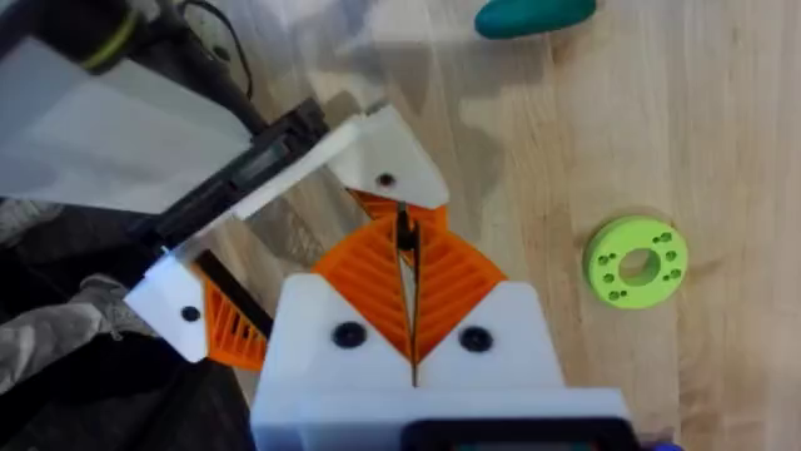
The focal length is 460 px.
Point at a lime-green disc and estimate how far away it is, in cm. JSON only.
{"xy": [635, 233], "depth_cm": 40.2}
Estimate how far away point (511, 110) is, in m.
0.387
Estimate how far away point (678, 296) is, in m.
0.445
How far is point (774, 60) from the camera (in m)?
0.374
